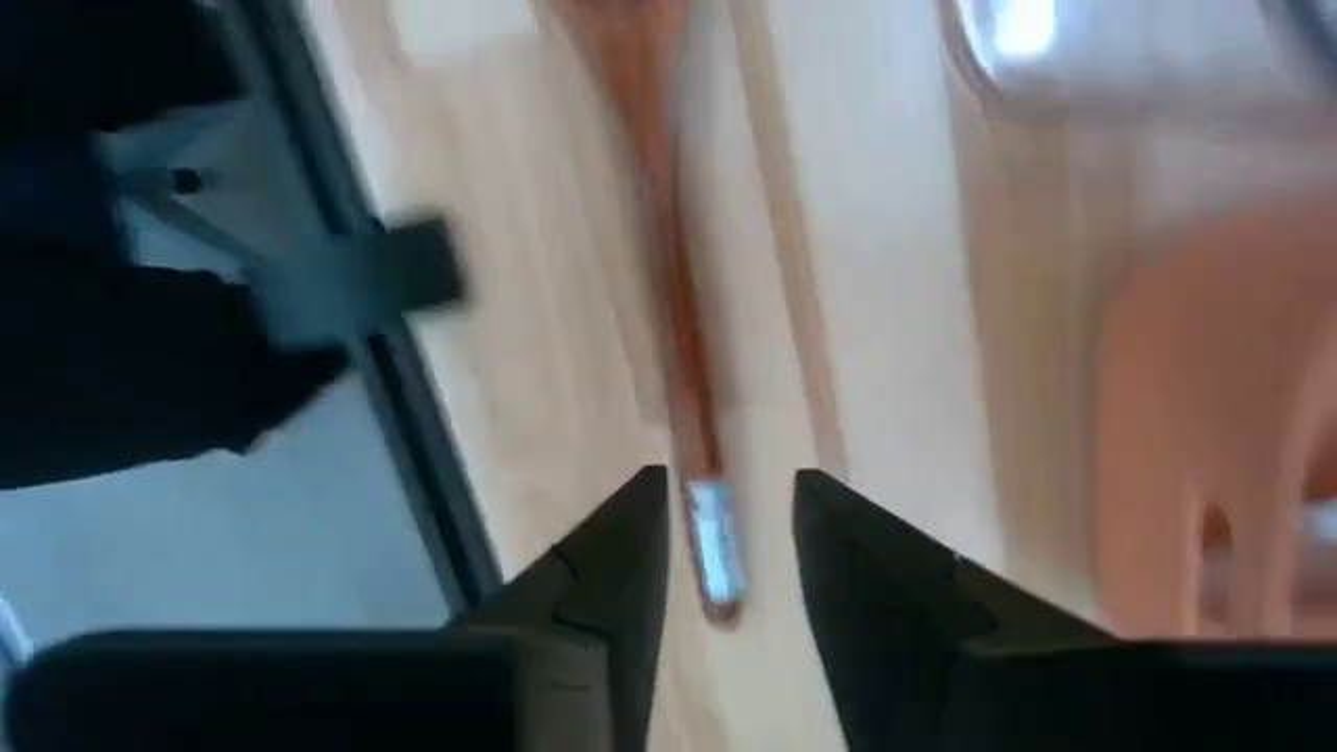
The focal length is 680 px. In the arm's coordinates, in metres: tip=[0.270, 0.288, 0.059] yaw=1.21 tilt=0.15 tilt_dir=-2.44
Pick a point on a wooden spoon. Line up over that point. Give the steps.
Wooden spoon: pixel (675, 314)
Going straight down, the gripper lands at: (745, 373)
Offset right in the image ≈ -0.019 m
Offset up in the image ≈ 0.015 m
Image right, in the arm's axes = (cos(yaw), sin(yaw)) = (cos(1.21), sin(1.21)) = (0.353, 0.936)
Image up, in the arm's axes = (-sin(yaw), cos(yaw)) = (-0.936, 0.353)
Move = offset right × image right + offset up × image up = -0.019 × (0.353, 0.936) + 0.015 × (-0.936, 0.353) = (-0.021, -0.012) m
Goal = tip + move = (0.270, 0.288) + (-0.021, -0.012) = (0.249, 0.276) m
Distance to move = √((-0.021)² + (-0.012)²) = 0.024 m
Lined up before moving (within 0.02 m)? 0.024 ≥ 0.02, so no
